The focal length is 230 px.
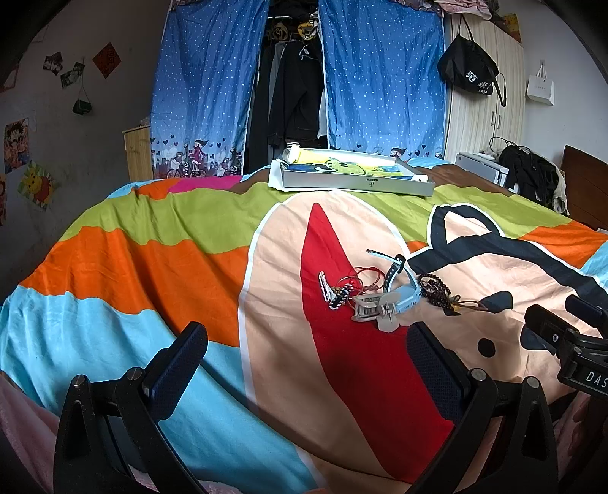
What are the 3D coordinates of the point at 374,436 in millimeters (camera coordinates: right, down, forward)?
(56, 146, 142)

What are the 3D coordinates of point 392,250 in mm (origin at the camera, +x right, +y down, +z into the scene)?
(153, -9, 390)

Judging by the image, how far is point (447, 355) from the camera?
0.241 ft

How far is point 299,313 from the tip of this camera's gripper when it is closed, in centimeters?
15.3

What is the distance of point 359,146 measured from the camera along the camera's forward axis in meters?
1.083

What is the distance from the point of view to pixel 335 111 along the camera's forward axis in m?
0.969

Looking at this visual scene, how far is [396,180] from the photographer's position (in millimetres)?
449

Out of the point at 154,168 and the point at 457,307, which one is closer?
the point at 457,307

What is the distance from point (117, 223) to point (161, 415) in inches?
18.83

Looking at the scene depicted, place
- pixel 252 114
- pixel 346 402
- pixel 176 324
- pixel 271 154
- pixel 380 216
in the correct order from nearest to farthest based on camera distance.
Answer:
pixel 346 402, pixel 176 324, pixel 380 216, pixel 252 114, pixel 271 154

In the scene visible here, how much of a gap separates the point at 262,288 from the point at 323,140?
115.7cm

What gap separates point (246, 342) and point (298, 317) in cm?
6.9

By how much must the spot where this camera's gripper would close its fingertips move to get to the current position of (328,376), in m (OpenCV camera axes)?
(0.022, 0.077, 0.066)

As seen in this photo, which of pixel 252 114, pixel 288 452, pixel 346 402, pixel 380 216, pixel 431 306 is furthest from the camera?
pixel 252 114

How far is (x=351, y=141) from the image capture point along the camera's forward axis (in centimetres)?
106.0

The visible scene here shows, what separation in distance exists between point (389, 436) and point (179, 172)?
1.420 m

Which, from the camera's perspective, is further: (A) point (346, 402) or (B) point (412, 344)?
(A) point (346, 402)

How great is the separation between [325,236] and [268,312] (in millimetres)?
184

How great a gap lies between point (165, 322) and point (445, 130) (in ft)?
4.797

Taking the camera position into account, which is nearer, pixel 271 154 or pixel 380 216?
pixel 380 216

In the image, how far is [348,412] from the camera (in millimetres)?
163

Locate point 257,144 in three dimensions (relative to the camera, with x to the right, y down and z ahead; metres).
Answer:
(-0.247, -0.578, 1.095)

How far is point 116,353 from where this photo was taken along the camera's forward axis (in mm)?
173

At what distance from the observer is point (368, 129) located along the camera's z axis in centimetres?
103.8

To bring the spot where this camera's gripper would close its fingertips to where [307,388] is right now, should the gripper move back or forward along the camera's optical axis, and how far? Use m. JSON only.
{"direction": "forward", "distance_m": 0.052}

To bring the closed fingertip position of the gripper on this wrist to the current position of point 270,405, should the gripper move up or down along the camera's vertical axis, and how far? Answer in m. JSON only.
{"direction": "down", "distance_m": 0.091}

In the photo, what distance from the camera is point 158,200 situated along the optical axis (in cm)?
50.6
